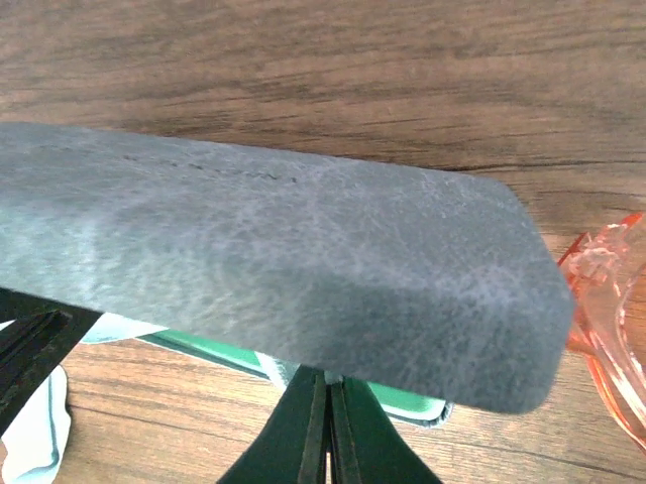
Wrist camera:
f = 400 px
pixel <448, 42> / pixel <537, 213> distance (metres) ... 0.055
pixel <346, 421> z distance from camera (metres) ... 0.067
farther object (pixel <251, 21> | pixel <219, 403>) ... pixel <219, 403>
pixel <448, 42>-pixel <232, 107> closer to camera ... pixel <448, 42>
